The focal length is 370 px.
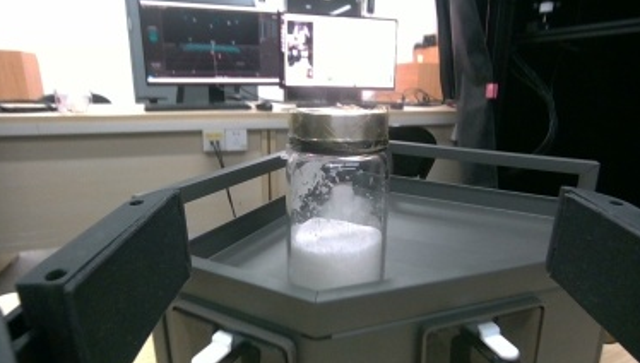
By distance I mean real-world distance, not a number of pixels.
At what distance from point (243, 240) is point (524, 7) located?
1522mm

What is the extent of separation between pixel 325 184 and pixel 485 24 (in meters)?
1.496

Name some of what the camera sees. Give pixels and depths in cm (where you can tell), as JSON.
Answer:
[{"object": "glass jar", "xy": [336, 199]}, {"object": "grey tray", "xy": [481, 243], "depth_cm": 30.3}, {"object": "metal lid", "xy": [337, 129], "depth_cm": 20.0}]

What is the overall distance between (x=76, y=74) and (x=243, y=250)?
12.827 ft

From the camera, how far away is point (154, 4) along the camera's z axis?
1.593 metres

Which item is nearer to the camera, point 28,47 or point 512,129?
point 512,129

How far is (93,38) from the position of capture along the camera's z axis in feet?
10.876

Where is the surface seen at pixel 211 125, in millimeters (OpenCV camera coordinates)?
(-434, -223, 1489)

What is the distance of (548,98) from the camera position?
4.528 feet

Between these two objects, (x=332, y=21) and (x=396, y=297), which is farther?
(x=332, y=21)

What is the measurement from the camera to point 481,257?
0.281 meters

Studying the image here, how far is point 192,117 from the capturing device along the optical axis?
4.791ft

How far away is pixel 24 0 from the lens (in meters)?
3.211

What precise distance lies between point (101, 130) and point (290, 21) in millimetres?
948

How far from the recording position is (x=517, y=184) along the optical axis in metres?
1.487

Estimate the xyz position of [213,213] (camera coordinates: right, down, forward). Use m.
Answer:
(-0.456, 0.135, 1.598)

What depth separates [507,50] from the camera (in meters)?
1.390

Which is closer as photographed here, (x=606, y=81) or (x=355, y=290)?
(x=355, y=290)
